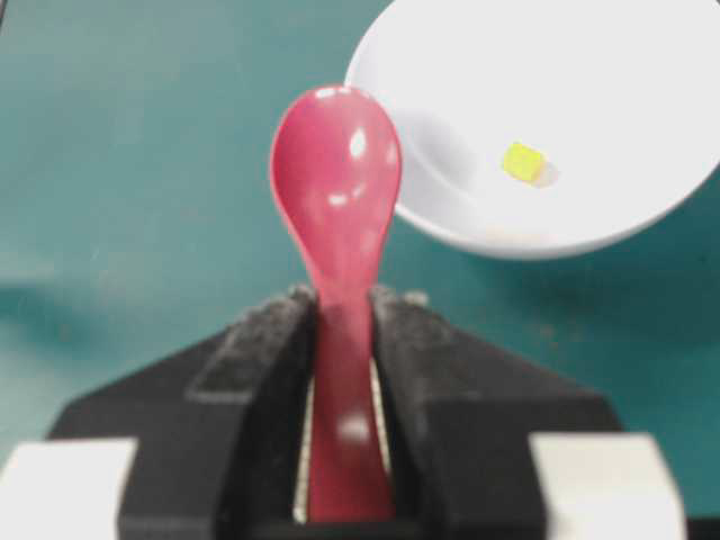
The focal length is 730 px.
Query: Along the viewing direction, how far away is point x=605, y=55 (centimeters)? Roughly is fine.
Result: 35 centimeters
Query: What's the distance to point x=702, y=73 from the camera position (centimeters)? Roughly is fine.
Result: 30 centimeters
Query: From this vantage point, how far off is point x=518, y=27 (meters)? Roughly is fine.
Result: 0.37 meters
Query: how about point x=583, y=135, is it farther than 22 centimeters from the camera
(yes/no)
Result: yes
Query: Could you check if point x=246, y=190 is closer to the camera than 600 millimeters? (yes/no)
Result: yes
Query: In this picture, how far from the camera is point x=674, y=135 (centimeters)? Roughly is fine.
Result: 31 centimeters
